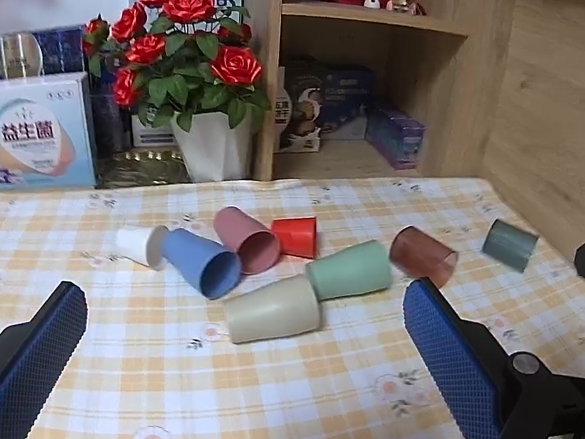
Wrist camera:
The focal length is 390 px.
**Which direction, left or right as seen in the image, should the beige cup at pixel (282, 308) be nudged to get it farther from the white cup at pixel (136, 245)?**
right

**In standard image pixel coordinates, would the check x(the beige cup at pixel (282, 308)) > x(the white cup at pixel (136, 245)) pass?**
yes

